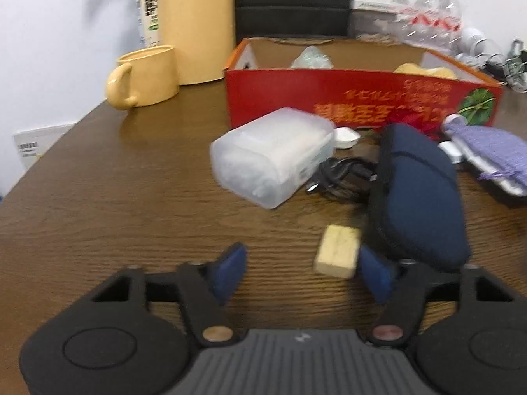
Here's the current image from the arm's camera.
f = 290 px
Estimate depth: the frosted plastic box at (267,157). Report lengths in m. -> 0.191 m
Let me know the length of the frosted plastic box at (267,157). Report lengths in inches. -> 3.9 in
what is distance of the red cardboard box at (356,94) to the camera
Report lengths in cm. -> 28.3 cm
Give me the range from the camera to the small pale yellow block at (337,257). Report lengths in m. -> 0.158 m
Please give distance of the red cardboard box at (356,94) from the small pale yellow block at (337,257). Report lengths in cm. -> 18.3 cm
